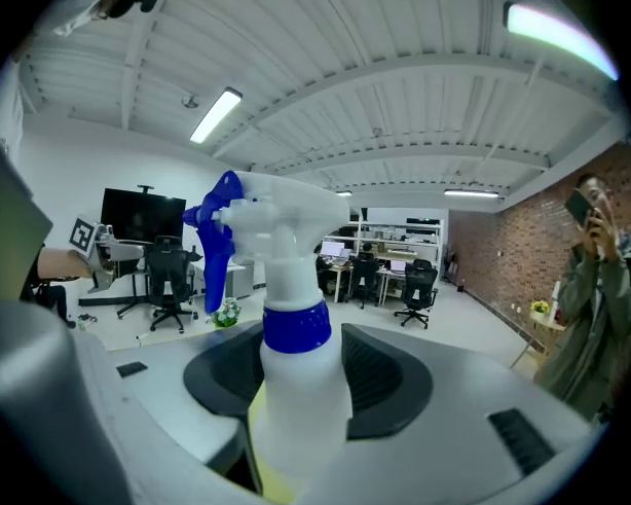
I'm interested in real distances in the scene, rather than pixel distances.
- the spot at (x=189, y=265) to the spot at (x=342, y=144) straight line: 2.96m.
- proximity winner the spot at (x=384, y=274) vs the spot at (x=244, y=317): The spot at (x=244, y=317).
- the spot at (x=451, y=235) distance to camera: 4.79m.
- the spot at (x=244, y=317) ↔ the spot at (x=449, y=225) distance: 6.89m.
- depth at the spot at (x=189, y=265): 1.80m.
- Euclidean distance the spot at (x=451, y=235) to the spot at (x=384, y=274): 4.21m.
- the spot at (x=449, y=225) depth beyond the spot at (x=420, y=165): 2.45m.
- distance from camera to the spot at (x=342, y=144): 2.20m.
